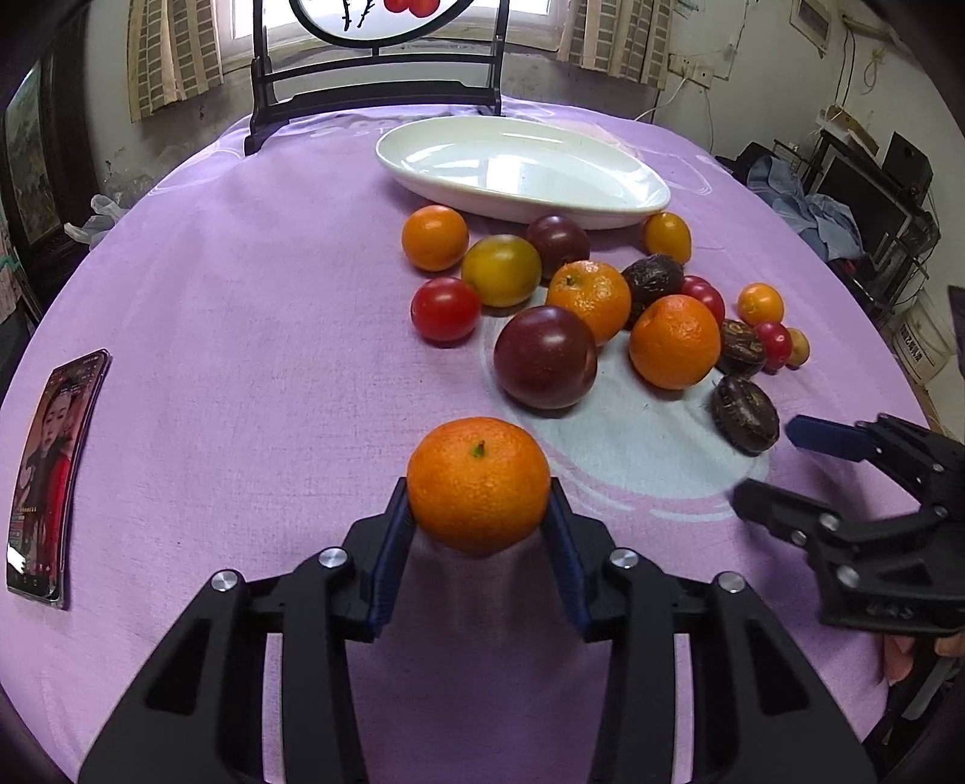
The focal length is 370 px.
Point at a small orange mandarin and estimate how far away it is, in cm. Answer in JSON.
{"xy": [478, 484], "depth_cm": 9.8}
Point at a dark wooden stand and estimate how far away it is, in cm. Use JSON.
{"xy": [376, 96], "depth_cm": 38.8}
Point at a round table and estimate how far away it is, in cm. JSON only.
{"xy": [242, 272], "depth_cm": 19.0}
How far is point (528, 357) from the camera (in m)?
0.130
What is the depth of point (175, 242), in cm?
20.8
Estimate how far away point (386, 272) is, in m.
0.197
